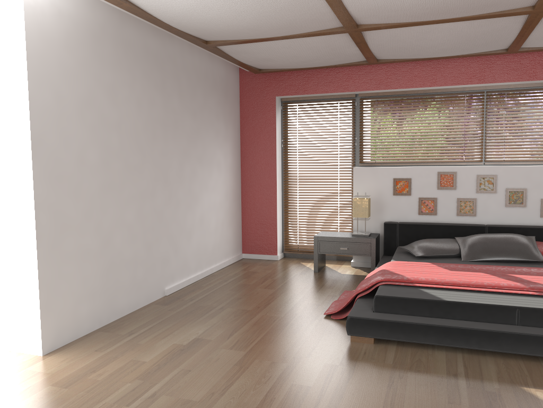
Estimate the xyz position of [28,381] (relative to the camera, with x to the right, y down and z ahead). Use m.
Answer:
(-1.42, 1.03, 2.75)

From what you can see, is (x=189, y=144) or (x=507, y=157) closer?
(x=189, y=144)

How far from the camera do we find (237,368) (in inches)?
114

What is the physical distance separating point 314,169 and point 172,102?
2186 millimetres

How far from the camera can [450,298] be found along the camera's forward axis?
326 centimetres

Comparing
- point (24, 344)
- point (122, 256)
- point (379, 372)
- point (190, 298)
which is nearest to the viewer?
point (379, 372)

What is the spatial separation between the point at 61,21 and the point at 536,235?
476cm

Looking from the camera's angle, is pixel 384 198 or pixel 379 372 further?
pixel 384 198

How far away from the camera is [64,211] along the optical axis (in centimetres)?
327

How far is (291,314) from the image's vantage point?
3.91 metres

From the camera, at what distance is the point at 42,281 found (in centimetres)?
310

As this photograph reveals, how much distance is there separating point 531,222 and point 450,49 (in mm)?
2054

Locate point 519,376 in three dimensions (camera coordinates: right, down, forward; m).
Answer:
(1.44, 1.00, 2.74)

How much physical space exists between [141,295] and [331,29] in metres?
2.83

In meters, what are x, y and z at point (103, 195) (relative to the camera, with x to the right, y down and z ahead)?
(-1.31, -0.07, 3.65)

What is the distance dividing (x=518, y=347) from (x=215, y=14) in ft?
9.89

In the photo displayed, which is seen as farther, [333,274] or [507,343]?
[333,274]

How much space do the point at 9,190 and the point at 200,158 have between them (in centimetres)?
230

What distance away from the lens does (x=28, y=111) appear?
117 inches

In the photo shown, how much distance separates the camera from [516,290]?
132 inches

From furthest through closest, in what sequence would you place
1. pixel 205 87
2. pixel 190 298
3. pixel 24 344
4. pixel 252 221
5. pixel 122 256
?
pixel 252 221 → pixel 205 87 → pixel 190 298 → pixel 122 256 → pixel 24 344

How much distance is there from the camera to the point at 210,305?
420 cm

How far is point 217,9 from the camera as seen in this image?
3.30m
